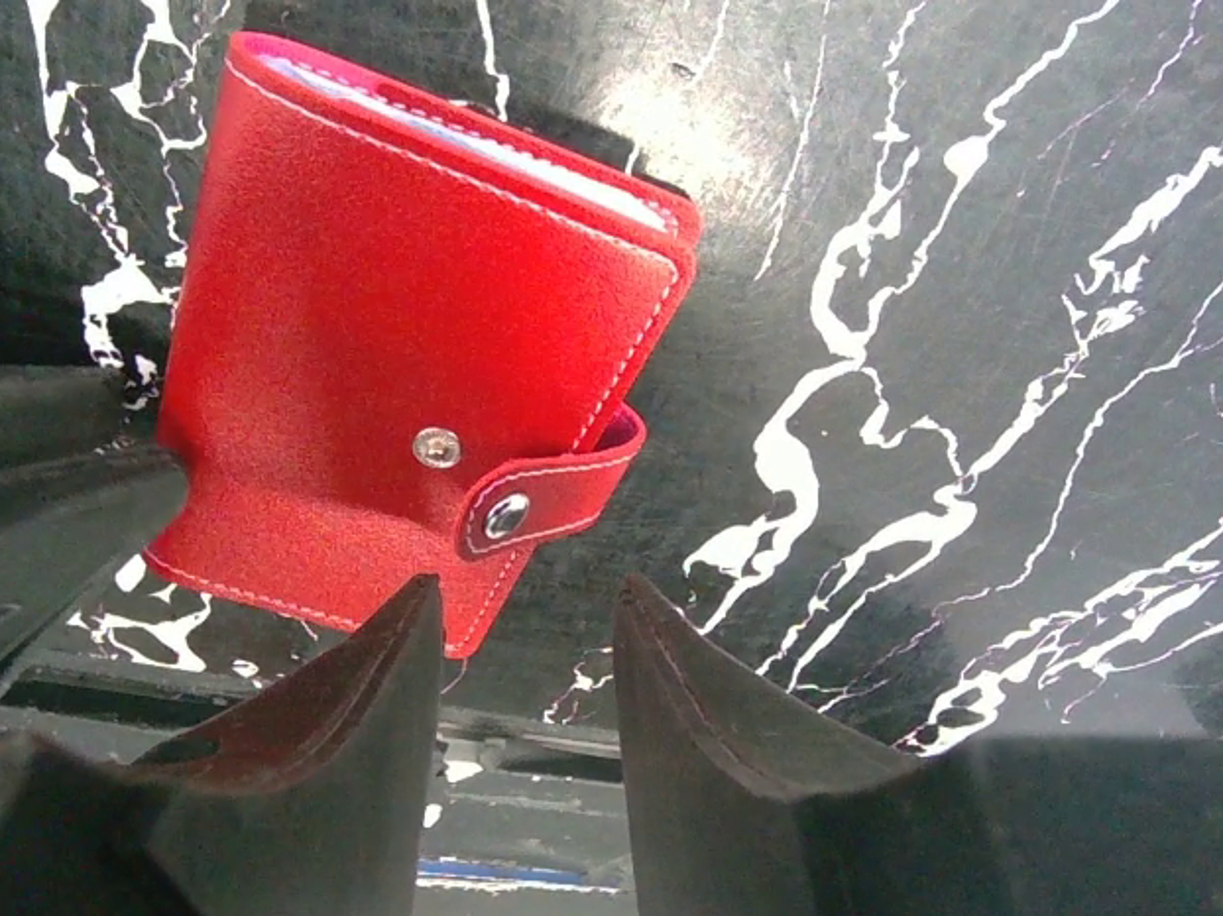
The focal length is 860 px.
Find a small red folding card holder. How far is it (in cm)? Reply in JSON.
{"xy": [439, 270], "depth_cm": 12.9}
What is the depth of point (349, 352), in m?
0.139
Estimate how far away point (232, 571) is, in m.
0.171
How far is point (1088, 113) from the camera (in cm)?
14.2
